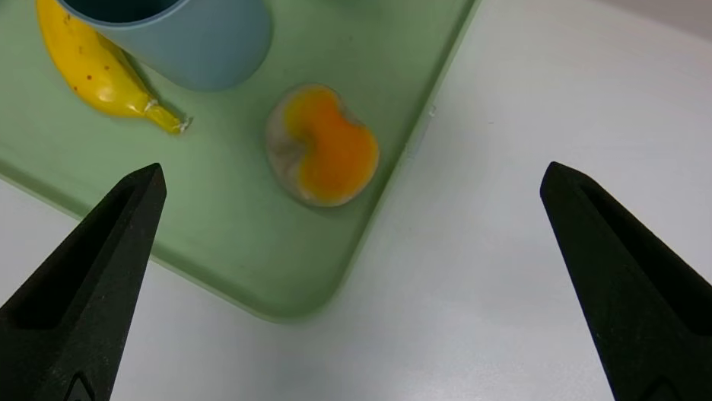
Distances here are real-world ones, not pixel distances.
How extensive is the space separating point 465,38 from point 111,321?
0.24m

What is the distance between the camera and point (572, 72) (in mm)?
269

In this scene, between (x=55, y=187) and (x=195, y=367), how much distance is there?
133mm

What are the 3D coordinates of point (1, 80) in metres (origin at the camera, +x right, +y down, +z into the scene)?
(-0.215, -0.073, 0.279)

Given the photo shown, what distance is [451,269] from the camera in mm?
264

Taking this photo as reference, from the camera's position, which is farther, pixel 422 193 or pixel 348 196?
pixel 422 193

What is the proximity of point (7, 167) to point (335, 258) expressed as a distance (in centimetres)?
20.4

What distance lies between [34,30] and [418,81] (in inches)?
9.12

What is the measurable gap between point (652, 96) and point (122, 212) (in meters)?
0.27

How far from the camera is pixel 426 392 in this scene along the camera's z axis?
10.22 inches

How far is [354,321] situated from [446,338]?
4.8 cm

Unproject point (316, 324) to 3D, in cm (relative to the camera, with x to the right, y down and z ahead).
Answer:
(-2.2, 6.7, 26.4)

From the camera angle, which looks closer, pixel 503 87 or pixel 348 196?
pixel 348 196

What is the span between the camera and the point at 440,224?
10.47 inches

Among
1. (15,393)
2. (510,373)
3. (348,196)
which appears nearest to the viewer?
(15,393)

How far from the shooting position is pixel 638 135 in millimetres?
266

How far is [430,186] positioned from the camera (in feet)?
0.88

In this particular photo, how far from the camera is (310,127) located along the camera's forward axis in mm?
222

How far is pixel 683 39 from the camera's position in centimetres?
26.9

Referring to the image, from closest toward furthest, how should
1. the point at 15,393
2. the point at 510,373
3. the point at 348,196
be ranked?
the point at 15,393 → the point at 348,196 → the point at 510,373

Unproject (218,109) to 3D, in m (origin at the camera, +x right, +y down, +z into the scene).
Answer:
(-0.078, -0.051, 0.272)

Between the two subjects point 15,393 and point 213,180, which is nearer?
point 15,393

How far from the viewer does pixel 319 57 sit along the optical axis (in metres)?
0.27
